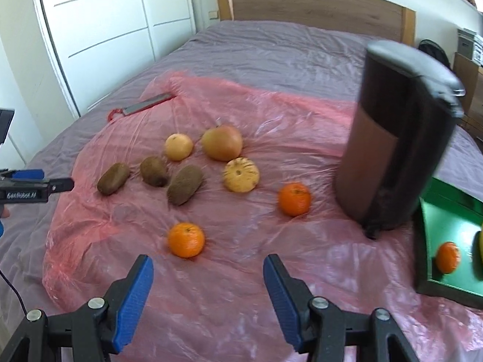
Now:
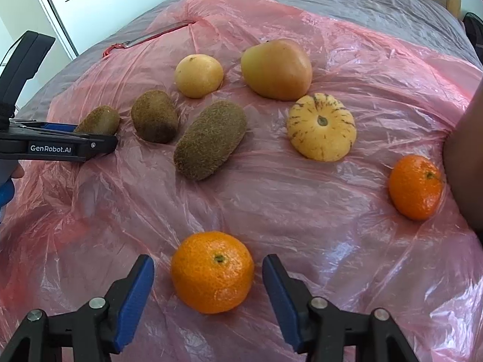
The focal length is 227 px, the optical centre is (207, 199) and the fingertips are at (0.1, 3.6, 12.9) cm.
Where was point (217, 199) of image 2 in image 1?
[187, 212]
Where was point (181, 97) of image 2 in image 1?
[168, 160]
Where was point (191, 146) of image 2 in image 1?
[175, 188]
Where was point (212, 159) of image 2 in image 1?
[185, 194]
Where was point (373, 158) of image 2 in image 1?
[270, 187]
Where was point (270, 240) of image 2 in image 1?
[211, 227]
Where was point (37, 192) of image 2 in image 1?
[81, 213]
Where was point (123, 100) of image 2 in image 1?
[131, 159]
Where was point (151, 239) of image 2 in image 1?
[157, 230]
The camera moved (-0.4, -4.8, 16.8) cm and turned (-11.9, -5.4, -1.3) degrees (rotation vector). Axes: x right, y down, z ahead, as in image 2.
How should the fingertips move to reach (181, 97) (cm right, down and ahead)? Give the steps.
Match in image 1: (168, 160)
Lens distortion: too large to triangulate
Depth ≈ 22.4 cm
Right of the camera ≈ -2.8 cm
Down from the camera ≈ -10.9 cm
Offset = (right, down, depth) - fingertips = (-2.8, -10.9, 22.4) - (0.1, 3.6, 12.9) = (-2.9, -14.5, 9.5) cm
Between the fingers? no
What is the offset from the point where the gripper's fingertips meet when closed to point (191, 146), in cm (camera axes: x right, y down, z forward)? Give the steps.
Match in image 1: (175, 188)
Lens distortion: small
With the camera's turn undone = (175, 188) rotated by (11.9, 5.4, 1.3) degrees = (197, 139)
Disparity in y = 139 - 146 = -7 px, too small to triangulate
Depth ≈ 15.7 cm
Right of the camera = (x - centre x) · depth / focal length = (191 - 207) · 15.7 / 227 = -1.1 cm
Down from the camera = (y - centre y) · depth / focal length = (146 - 199) · 15.7 / 227 = -3.7 cm
Offset = (right, down, depth) - fingertips = (-1.1, -3.7, 15.7) - (0.1, 3.6, 12.9) = (-1.2, -7.3, 2.8) cm
Between the fingers? no
